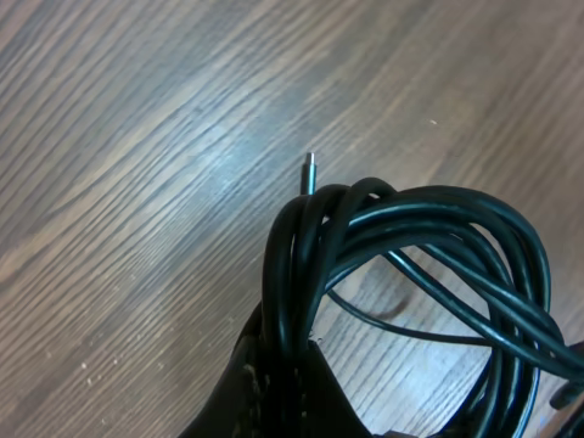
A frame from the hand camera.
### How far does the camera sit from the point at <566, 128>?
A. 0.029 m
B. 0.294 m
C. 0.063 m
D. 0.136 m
B

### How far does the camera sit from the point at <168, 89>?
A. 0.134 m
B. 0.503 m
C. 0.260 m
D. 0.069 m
C

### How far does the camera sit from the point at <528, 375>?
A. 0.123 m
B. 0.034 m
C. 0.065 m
A

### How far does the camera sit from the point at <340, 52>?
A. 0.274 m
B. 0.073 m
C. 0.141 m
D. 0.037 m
A

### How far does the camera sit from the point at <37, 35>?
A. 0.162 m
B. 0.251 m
B

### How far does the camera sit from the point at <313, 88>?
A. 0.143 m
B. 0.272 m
B

